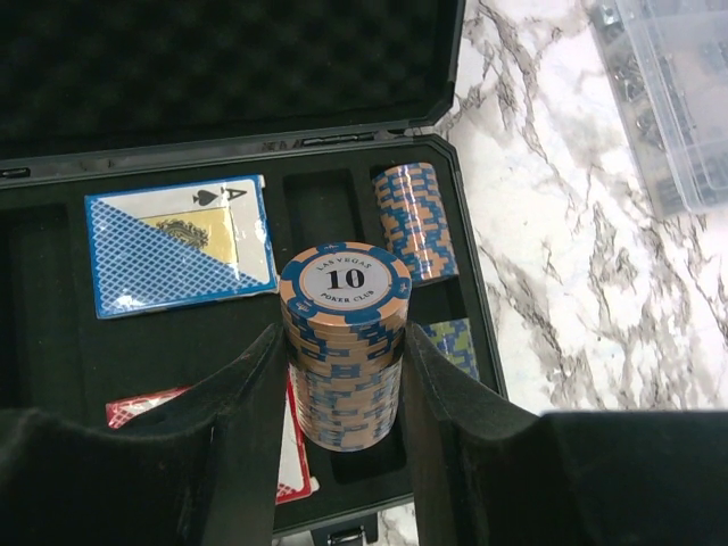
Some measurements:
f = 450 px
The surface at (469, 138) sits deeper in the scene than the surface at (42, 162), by 10.9 centimetres.
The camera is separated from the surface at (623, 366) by 33.5 centimetres.
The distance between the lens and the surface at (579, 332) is 33.3 centimetres.
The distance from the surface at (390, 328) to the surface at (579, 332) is 25.8 centimetres.
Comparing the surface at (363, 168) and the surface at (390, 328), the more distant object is the surface at (363, 168).
